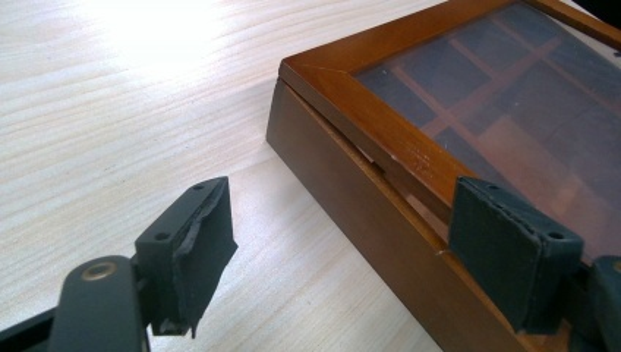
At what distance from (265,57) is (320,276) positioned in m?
0.163

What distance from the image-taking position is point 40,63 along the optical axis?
0.619 ft

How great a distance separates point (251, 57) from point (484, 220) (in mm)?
203

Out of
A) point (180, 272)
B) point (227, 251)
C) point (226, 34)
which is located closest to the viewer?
point (180, 272)

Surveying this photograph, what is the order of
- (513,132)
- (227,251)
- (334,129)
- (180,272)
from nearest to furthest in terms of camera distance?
(180,272) → (227,251) → (334,129) → (513,132)

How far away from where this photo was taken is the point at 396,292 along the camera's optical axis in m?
0.167

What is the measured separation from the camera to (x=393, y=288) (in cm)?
16.6

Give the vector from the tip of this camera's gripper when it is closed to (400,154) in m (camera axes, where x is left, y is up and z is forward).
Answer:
(-0.029, 0.017, 0.024)

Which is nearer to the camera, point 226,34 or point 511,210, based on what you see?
point 511,210

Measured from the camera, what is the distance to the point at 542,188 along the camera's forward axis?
16.2 centimetres

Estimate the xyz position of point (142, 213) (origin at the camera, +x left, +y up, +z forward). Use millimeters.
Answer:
(84, -19, 158)

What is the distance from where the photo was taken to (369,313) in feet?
0.525

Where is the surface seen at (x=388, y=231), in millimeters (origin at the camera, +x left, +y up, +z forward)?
(-37, -26, 150)

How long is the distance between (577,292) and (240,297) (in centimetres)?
12.7

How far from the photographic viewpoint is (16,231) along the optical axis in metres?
0.142

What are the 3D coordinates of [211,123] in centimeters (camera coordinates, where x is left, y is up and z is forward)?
(6.1, 3.2, 19.6)

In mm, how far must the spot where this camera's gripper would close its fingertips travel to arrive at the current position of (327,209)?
68

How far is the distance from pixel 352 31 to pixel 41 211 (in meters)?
0.258

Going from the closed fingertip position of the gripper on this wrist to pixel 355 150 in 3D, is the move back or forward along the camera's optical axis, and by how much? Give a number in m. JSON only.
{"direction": "forward", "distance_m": 0.037}

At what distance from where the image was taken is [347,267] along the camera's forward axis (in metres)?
0.170

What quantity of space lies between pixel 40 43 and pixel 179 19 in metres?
0.088

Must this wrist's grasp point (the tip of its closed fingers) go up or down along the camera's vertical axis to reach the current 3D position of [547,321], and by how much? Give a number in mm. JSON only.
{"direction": "down", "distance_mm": 23}

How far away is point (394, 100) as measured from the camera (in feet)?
0.546

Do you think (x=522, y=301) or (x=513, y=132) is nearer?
(x=522, y=301)

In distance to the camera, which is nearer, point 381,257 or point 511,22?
point 381,257

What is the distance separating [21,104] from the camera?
173 millimetres

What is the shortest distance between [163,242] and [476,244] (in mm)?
76
